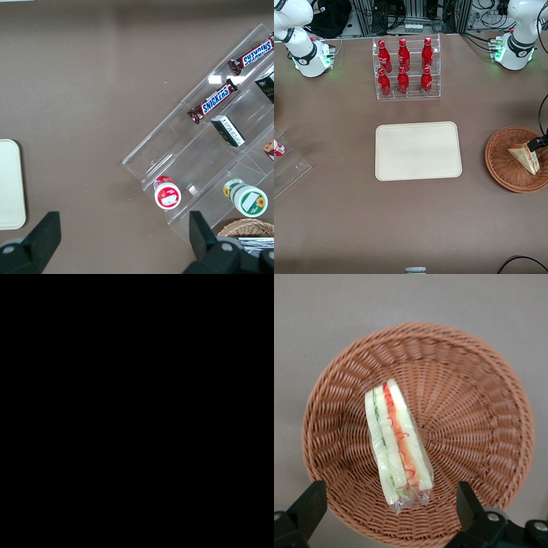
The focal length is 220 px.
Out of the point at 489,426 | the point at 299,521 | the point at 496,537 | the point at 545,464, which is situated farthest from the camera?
the point at 545,464

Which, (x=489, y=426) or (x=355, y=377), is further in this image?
(x=489, y=426)

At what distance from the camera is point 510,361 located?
322 mm

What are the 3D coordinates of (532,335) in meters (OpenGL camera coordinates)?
(0.175, 0.108, -0.318)

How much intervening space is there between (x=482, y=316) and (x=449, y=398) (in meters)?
0.12

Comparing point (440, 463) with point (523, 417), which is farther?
point (440, 463)

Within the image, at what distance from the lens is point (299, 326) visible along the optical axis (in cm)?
31.2

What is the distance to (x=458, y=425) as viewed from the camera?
316 millimetres

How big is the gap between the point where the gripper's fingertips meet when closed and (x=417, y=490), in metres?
0.06

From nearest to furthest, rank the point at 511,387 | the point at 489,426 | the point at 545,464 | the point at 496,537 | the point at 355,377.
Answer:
the point at 496,537 < the point at 511,387 < the point at 355,377 < the point at 489,426 < the point at 545,464

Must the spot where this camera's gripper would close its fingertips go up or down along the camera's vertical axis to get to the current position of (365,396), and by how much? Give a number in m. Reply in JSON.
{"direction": "up", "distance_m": 0.073}

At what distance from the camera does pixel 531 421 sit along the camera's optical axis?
27.3 centimetres

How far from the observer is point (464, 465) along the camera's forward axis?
326 millimetres

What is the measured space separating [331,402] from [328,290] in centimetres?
15.6

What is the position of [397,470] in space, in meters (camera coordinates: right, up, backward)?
(-0.013, -0.058, -0.215)

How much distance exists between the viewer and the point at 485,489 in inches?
12.28

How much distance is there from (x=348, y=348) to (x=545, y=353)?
276 mm

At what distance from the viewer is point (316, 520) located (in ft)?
0.43

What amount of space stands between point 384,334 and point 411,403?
10.2 cm

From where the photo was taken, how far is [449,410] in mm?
314

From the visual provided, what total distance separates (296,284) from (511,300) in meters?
0.30

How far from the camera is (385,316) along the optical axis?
0.31 meters

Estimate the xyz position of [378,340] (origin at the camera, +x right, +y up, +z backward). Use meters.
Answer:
(-0.038, 0.083, -0.260)

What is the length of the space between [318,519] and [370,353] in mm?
198

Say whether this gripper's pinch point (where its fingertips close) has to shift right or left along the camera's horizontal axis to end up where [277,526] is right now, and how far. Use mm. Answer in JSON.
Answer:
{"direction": "left", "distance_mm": 46}

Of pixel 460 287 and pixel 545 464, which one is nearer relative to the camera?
pixel 460 287

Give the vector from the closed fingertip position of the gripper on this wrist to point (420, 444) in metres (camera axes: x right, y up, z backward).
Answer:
(0.023, 0.018, -0.079)
